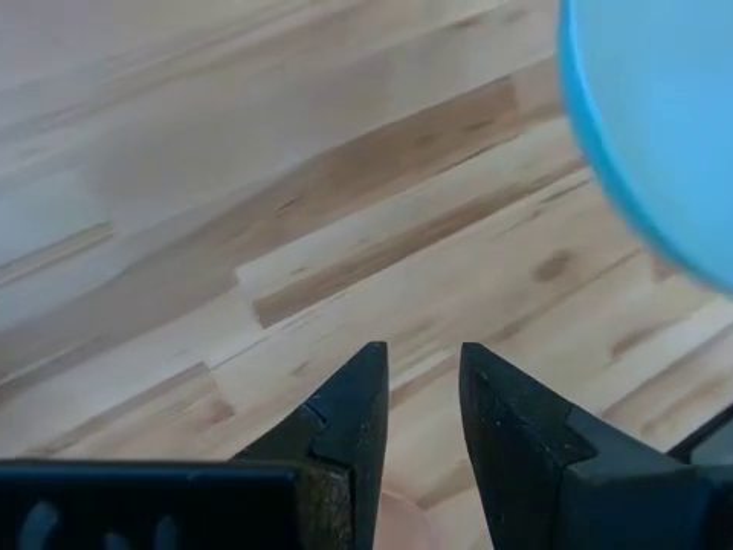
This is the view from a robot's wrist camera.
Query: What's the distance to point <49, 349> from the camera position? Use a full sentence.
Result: The z-distance from the camera to point <49, 349> is 283 millimetres.
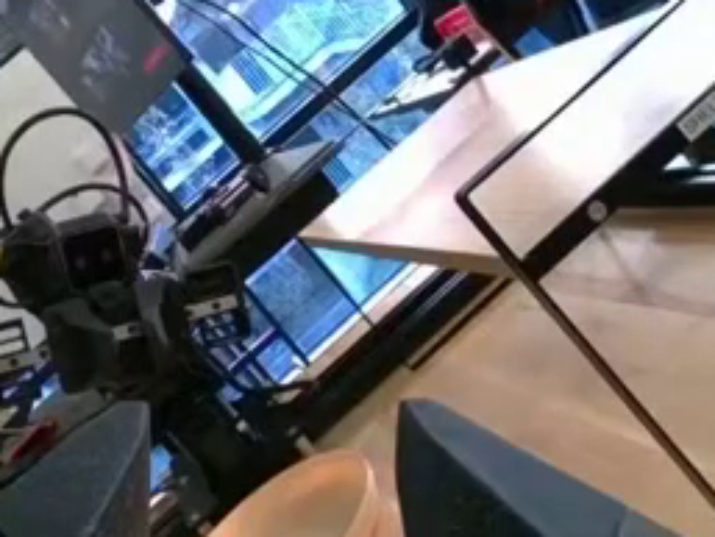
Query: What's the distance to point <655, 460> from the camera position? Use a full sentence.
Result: The z-distance from the camera to point <655, 460> is 466 millimetres.
